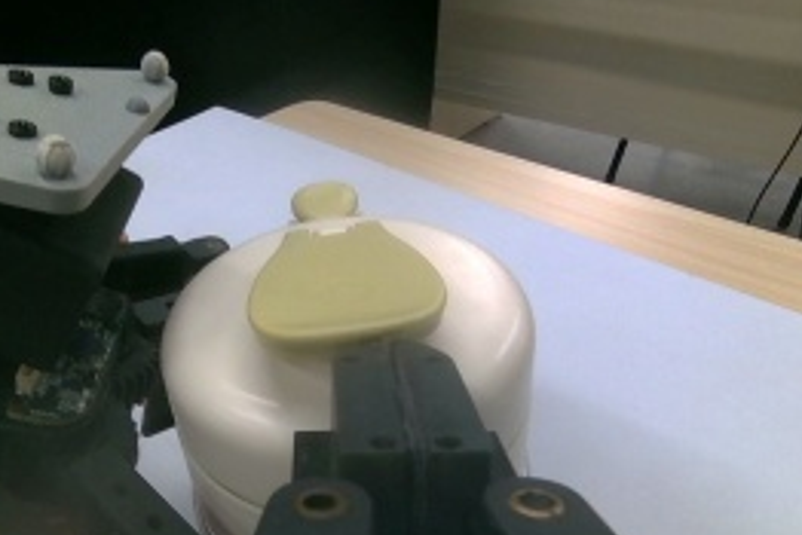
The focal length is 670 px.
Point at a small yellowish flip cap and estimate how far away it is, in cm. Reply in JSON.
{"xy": [347, 285], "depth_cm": 11.3}
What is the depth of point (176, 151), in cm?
49.1
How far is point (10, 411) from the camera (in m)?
0.125
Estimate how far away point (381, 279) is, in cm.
11.4
